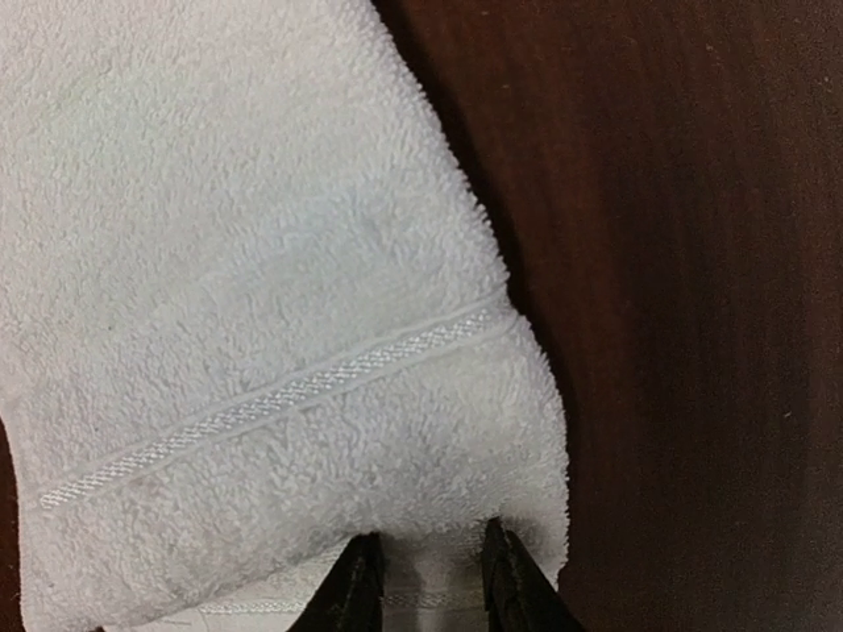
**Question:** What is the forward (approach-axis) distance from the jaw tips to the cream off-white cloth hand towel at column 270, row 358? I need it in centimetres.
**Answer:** 0.8 centimeters

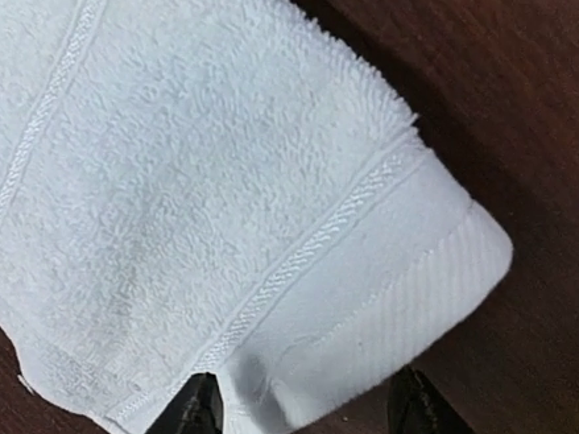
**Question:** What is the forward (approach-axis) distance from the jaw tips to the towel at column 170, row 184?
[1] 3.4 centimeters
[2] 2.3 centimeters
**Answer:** [2]

